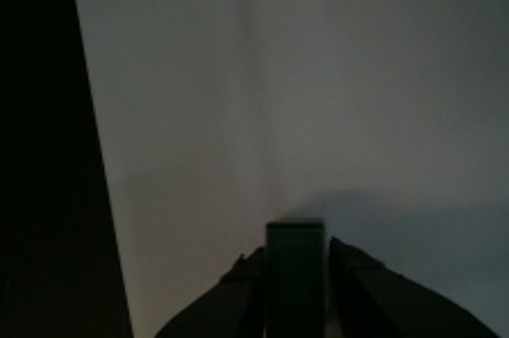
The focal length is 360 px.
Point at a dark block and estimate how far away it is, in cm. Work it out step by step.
Pixel: (291, 289)
Edges: (266, 290), (323, 290)
Size in pixels = 323 - 266 = 57 px
True size ≈ 2.0 cm
Distance from the camera = focal length * true size / size in pixels = 360 * 2.0 / 57 = 12.6 cm
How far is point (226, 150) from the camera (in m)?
0.160
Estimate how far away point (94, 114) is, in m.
0.167
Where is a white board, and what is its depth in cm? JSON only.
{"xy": [332, 89], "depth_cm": 15.4}
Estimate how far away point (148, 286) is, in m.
0.166
